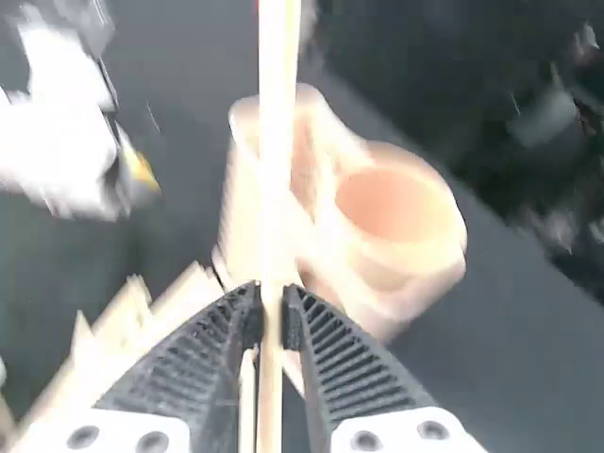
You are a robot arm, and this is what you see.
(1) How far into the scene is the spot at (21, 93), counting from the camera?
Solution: About 44.1 cm.
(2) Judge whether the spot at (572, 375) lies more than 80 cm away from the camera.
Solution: No.
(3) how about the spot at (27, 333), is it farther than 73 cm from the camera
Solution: No.
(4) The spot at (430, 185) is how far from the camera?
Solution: About 27.3 cm.
